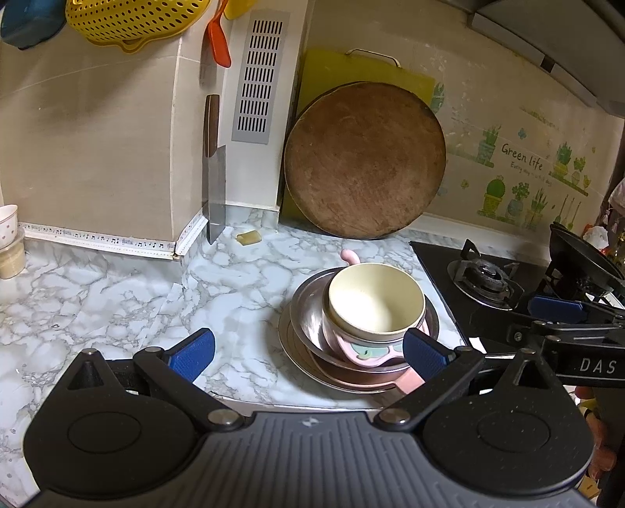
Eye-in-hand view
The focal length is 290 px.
How far from the camera would you say the handle at pixel [361, 352] is, in cm? Round it.
29 centimetres
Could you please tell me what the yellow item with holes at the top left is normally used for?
Draining or rinsing food
distance camera the marble counter at pixel [98, 297]
Answer in cm. Round it.
40 centimetres
Is the round wooden board at pixel [365, 160] farther from the camera than the cream bowl at pixel [375, 301], or is it the other way around?
the round wooden board
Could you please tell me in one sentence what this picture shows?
It shows a kitchen counter with a stack of bowls on it, seen from behind a black gripper with blue pads.
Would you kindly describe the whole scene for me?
A kitchen worktop with a marble pattern holds a stack of bowls, with a cream-coloured one on top. Behind it, a round brown board and a yellow-green board lean against the wall, and a cleaver stands to their left. A black gas stove with a dark pan is on the right, and a black gripper fills the foreground.
